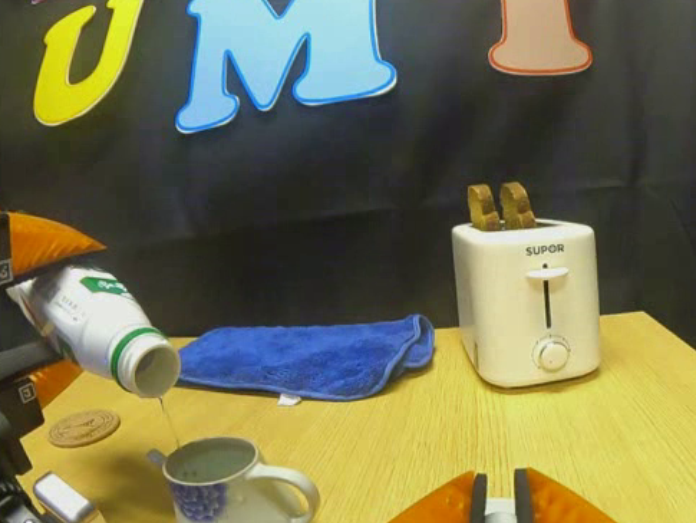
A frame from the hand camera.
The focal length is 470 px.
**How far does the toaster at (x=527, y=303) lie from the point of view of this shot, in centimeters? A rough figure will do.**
39

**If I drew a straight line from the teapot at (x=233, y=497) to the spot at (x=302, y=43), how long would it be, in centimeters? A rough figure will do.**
68

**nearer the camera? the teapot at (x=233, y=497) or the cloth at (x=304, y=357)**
teapot

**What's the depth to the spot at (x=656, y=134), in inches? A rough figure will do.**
22

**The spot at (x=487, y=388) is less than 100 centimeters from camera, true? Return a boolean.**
true

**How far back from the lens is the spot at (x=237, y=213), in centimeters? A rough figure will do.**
72

